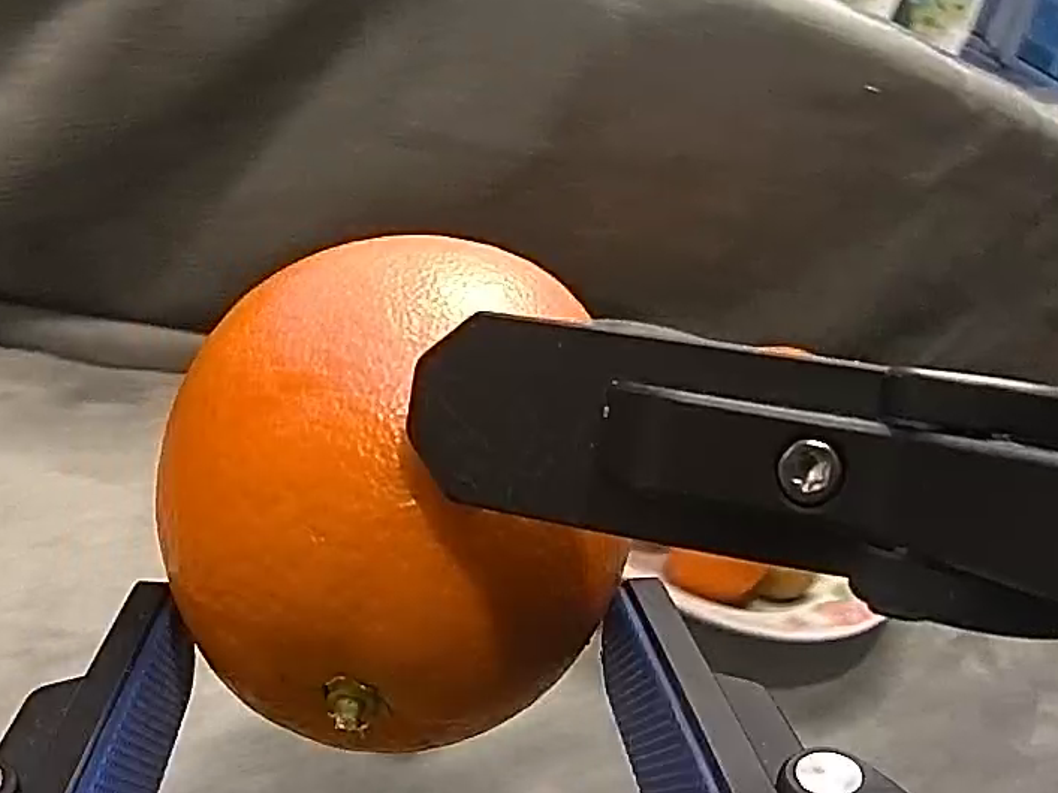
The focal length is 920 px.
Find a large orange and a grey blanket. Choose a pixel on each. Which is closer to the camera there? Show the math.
Large orange: pixel (371, 611), depth ≈ 9.7 cm
Grey blanket: pixel (56, 24), depth ≈ 26.4 cm
Depths: 9.7 < 26.4
Answer: large orange
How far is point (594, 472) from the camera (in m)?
0.083
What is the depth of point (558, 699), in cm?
26.3
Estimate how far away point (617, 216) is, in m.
0.363
